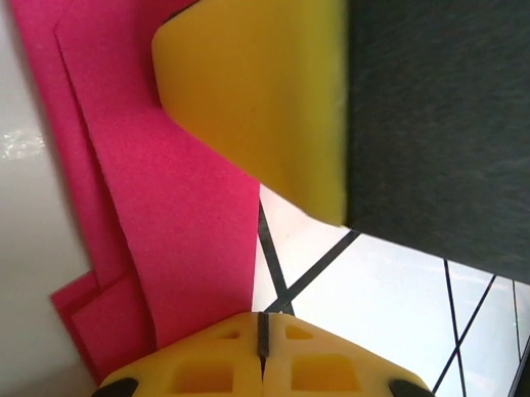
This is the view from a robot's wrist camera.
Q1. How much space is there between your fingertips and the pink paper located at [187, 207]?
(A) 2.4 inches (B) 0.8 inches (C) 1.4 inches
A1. (C) 1.4 inches

